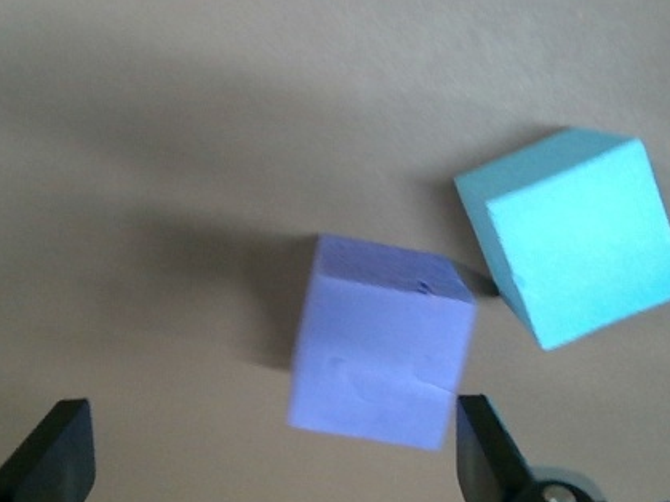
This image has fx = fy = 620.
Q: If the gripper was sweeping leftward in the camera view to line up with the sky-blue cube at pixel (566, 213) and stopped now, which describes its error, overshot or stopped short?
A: Overshot
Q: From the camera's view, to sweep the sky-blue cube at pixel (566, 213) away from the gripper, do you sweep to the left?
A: No
